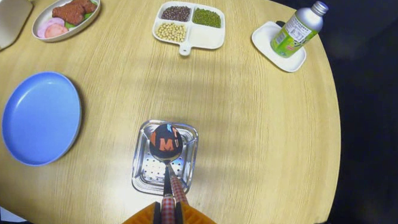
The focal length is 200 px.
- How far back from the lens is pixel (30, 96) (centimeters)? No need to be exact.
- approx. 30 cm
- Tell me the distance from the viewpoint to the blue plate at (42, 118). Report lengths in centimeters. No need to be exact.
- approx. 29 cm
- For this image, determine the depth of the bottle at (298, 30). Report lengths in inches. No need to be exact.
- approx. 12 in
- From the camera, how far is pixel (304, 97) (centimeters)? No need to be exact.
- approx. 39 cm
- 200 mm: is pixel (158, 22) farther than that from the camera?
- yes
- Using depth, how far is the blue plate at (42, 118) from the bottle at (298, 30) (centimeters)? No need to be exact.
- approx. 52 cm
